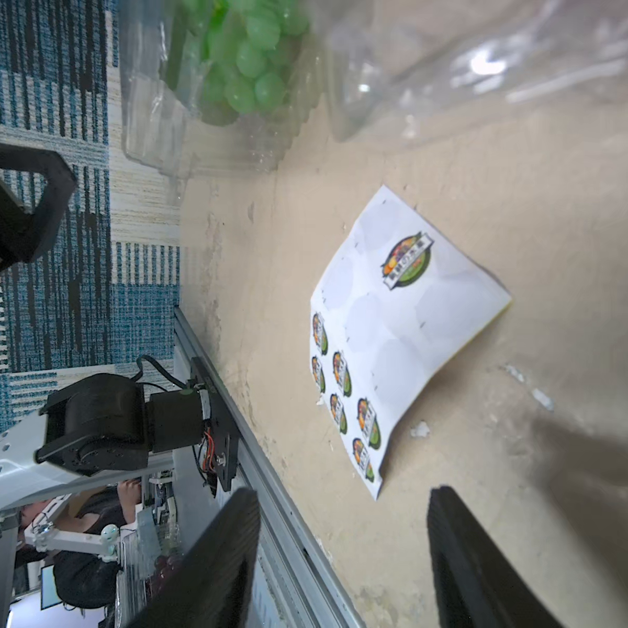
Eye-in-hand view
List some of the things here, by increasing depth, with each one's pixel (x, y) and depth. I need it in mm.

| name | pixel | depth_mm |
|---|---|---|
| white sticker sheet | [396, 300] | 134 |
| green grape bunch | [249, 49] | 204 |
| clear plastic container | [145, 568] | 627 |

